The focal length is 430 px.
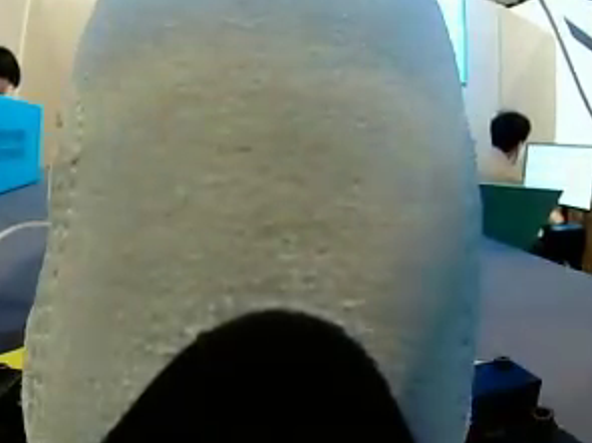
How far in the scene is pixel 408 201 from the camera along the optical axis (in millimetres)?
62

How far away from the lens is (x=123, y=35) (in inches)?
2.35

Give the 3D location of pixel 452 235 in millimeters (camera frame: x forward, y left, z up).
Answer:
(64, -25, -3)

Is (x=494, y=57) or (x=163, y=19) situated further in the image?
(x=494, y=57)

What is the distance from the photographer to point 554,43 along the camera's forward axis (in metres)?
2.582

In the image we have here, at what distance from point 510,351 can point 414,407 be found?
0.173 meters

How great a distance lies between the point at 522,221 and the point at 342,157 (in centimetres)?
106.6

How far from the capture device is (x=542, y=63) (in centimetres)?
251.5

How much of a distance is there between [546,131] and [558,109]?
302 mm

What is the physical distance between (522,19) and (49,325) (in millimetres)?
3130

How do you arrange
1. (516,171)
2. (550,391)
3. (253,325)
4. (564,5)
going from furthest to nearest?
1. (516,171)
2. (564,5)
3. (550,391)
4. (253,325)

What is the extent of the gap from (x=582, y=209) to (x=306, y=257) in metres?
2.579

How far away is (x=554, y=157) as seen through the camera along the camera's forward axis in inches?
86.31

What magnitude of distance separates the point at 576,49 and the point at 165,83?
3641 millimetres

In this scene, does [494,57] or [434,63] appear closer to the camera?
[434,63]

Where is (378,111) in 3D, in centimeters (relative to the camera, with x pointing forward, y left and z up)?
(6.1, -1.3, 1.6)

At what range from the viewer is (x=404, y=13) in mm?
66

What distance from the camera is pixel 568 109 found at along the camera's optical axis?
2.624m

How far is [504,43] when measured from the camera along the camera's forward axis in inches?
90.46

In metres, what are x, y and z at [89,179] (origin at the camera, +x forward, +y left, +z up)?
(0.059, 0.031, 0.006)

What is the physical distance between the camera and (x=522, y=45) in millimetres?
2383

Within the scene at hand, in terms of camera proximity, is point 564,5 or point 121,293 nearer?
point 121,293

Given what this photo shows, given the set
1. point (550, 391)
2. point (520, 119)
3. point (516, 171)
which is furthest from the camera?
point (516, 171)
